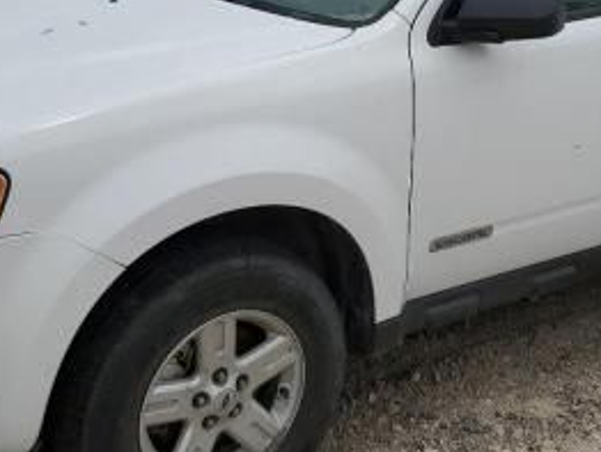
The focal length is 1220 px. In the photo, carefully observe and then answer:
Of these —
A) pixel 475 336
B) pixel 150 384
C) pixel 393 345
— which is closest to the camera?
pixel 150 384

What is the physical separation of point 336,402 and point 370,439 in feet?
1.41

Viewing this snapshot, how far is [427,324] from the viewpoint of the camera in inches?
134

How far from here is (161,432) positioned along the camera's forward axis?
2977 mm

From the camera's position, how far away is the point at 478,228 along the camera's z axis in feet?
11.0

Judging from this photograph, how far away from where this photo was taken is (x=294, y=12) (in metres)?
3.16

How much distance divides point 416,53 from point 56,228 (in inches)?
41.2

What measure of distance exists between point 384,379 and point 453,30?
1.29 m

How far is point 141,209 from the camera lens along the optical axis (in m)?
2.64

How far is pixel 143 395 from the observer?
2797 millimetres

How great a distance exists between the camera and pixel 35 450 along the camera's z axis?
2748 mm

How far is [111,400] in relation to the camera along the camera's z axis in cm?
274

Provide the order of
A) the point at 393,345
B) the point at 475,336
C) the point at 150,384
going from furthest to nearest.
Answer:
1. the point at 475,336
2. the point at 393,345
3. the point at 150,384

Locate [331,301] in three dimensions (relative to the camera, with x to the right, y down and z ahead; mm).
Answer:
(79, 189, 3076)

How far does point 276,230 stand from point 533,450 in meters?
1.08

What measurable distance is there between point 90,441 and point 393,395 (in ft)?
4.28

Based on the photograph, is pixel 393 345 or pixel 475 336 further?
pixel 475 336

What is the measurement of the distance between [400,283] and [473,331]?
1.09m

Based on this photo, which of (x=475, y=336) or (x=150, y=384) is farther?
(x=475, y=336)

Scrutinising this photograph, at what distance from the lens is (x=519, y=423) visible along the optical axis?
12.1 ft

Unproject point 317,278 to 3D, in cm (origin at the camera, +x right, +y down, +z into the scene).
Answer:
(4, 13, 306)

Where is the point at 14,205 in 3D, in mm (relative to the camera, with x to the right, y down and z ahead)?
(-580, -43, 2516)
